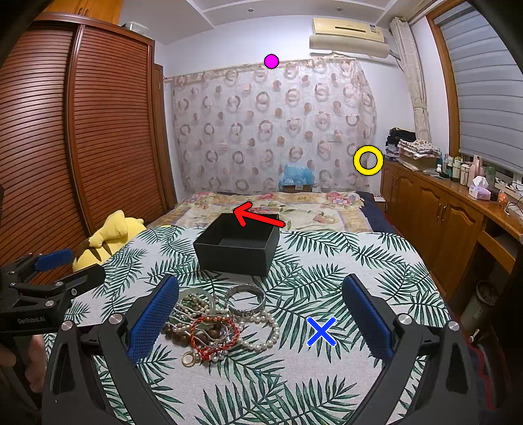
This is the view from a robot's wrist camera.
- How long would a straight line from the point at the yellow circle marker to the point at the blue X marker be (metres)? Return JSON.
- {"estimate_m": 2.20}
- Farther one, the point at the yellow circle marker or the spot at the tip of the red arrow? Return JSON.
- {"estimate": "point at the yellow circle marker"}
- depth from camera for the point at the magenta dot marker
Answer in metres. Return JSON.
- {"estimate_m": 1.67}
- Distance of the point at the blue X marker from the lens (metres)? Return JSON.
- {"estimate_m": 0.22}
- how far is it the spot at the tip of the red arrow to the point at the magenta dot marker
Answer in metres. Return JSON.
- {"estimate_m": 1.71}
